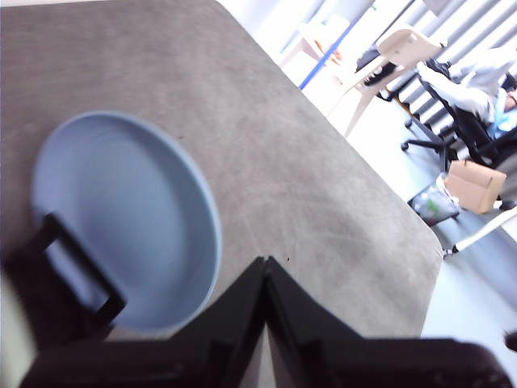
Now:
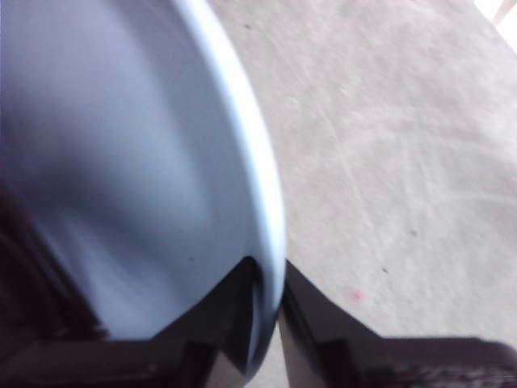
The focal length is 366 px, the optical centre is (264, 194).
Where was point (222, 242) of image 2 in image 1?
[185, 251]
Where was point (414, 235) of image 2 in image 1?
[288, 260]
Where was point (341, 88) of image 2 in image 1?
[240, 173]
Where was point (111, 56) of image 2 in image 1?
[134, 173]
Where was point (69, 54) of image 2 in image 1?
[111, 171]
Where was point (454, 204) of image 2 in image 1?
[312, 240]
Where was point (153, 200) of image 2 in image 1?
[150, 236]
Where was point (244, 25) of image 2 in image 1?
[178, 137]
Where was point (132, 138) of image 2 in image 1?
[141, 207]
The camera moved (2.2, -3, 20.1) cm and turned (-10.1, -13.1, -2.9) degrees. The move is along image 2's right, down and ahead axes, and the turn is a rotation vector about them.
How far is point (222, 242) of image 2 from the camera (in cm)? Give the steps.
Same point in image 1: (185, 251)
Lens distortion: small
Without the rotation = (185, 251) rotated by (10.1, 13.1, 2.9) degrees = (269, 183)
Parallax in y = 183 − 242 = -59 px
Pixels from centre = 183 − 194 = -11 px
Depth = (focal length × move down − pixels from centre × move ahead) / parallax = (366 × (-3) − (-11) × 20.1) / (-59) = (-1098 − (-221.1)) / (-59) = -876.9 / (-59) = 14.9 cm
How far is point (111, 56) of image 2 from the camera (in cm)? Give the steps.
Same point in image 1: (134, 173)
Lens distortion: small
Without the rotation = (134, 173) rotated by (10.1, 13.1, 2.9) degrees = (223, 105)
Parallax in x = 223 − 111 = 112 px
Pixels from centre = 223 − 264 = -41 px
Depth = (focal length × move right − pixels from centre × move ahead) / parallax = (366 × 2.2 − (-41) × 20.1) / 112 = (805.2 − (-824.1)) / 112 = 1629.3 / 112 = 14.5 cm
